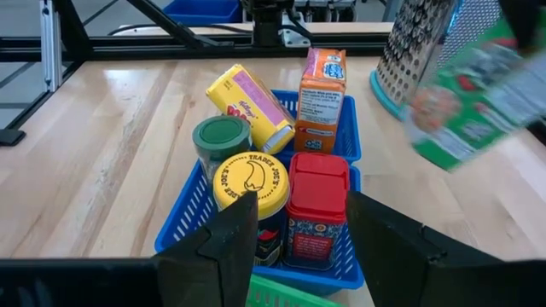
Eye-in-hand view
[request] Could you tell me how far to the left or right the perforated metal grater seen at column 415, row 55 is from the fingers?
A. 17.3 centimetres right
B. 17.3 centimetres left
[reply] A
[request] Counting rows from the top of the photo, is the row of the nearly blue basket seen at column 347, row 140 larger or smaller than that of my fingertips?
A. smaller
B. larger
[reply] A
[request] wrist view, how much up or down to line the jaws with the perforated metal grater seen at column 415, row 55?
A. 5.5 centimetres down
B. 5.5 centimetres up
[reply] B
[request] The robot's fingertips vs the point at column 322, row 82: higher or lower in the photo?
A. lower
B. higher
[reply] A
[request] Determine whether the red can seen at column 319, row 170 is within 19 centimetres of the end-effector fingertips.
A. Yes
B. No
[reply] A
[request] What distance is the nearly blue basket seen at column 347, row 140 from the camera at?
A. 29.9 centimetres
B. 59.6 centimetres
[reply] A
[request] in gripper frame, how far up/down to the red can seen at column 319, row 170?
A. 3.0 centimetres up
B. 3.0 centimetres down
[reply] B
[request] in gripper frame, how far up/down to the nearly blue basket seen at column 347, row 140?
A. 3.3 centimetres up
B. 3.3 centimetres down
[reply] B
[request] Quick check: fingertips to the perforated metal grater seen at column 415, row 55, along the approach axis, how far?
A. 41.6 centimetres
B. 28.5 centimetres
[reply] B
